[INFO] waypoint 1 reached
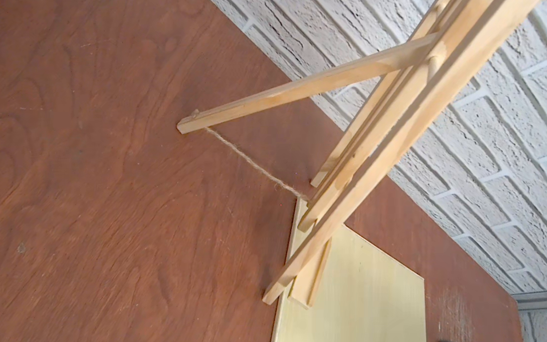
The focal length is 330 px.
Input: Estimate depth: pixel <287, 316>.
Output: 0.399 m
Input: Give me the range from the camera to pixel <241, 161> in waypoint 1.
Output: 0.429 m
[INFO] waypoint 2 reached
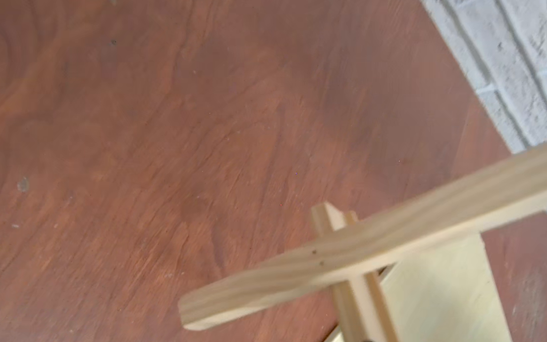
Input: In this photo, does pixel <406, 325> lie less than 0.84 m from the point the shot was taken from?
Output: yes
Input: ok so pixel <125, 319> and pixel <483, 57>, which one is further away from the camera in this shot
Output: pixel <483, 57>
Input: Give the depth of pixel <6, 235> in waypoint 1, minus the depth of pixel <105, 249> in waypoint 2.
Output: 0.066 m
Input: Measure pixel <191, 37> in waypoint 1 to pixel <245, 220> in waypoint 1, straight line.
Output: 0.237 m
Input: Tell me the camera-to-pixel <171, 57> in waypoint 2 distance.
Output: 0.220 m
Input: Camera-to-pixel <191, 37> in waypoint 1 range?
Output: 0.441 m
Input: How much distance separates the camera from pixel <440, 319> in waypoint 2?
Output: 0.393 m
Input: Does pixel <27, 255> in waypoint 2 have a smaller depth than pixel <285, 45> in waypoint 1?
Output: yes
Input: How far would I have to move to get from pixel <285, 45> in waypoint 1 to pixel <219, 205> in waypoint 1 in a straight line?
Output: 0.269 m
